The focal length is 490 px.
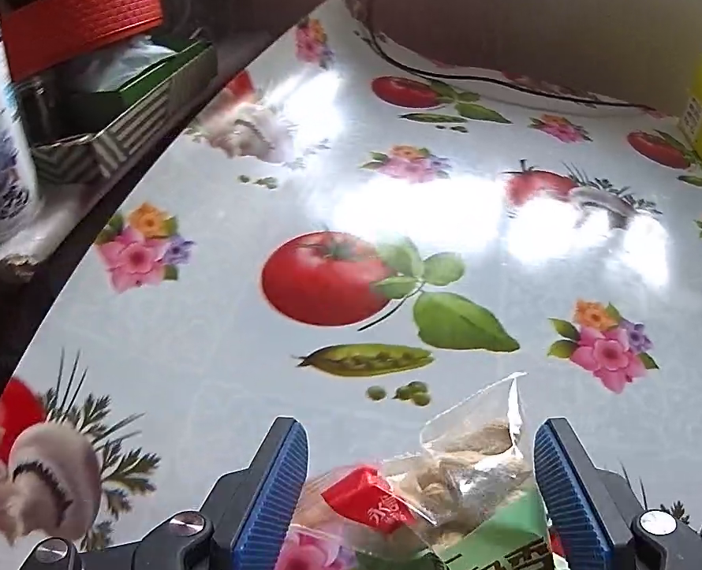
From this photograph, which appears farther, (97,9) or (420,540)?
(97,9)

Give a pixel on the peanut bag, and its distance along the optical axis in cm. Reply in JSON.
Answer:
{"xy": [468, 557], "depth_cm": 10.1}

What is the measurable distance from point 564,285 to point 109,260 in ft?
0.80

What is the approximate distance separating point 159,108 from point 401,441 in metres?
0.35

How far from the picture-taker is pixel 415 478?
0.12m

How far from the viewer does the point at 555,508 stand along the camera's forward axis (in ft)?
0.30

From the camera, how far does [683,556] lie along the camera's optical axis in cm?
5.5

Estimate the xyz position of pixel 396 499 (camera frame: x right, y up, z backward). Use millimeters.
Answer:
(11, -56, -118)

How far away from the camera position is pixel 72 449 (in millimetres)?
171

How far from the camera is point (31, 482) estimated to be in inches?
6.24

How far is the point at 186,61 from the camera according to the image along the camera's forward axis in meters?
0.41

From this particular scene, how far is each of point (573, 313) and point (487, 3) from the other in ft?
1.60

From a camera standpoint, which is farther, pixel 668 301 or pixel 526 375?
pixel 668 301

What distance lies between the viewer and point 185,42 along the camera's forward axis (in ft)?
1.45

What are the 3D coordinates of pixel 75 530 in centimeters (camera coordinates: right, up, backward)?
(-11.0, -9.1, -14.7)

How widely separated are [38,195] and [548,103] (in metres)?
0.46

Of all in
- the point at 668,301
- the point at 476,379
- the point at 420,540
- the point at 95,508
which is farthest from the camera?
the point at 668,301

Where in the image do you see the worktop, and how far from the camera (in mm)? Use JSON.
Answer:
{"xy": [341, 187], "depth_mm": 304}

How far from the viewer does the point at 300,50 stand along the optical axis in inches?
14.93
